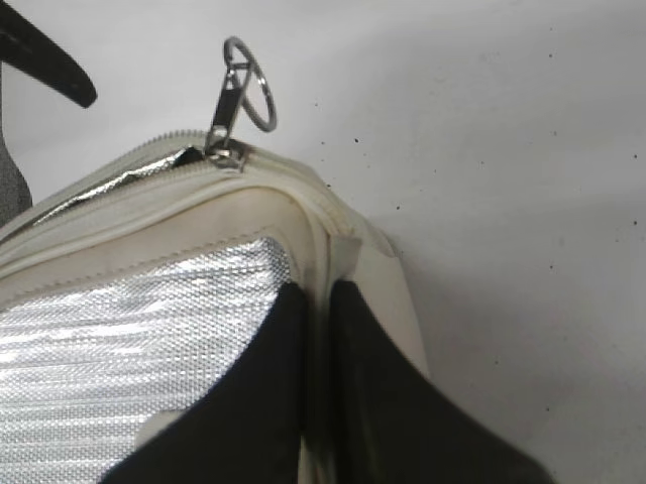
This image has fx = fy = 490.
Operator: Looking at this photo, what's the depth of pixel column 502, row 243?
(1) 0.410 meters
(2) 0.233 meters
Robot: 2
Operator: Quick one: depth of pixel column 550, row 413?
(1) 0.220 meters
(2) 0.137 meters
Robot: 1
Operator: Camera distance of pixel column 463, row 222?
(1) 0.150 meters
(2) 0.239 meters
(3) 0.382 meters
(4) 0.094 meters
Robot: 2
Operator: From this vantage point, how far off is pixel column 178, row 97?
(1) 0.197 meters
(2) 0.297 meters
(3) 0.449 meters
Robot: 2
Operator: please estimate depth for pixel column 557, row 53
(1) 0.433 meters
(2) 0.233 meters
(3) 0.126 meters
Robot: 2
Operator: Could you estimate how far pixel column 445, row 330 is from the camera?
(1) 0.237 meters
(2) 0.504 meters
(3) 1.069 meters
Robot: 1
